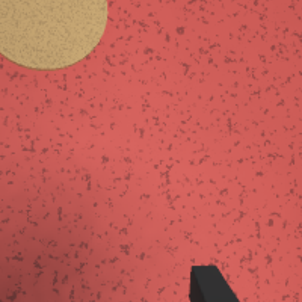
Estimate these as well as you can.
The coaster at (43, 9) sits 35cm from the camera.
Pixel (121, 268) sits 33cm from the camera.
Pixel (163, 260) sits 34cm from the camera.
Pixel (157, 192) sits 35cm from the camera.
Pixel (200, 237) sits 35cm from the camera.
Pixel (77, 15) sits 36cm from the camera.
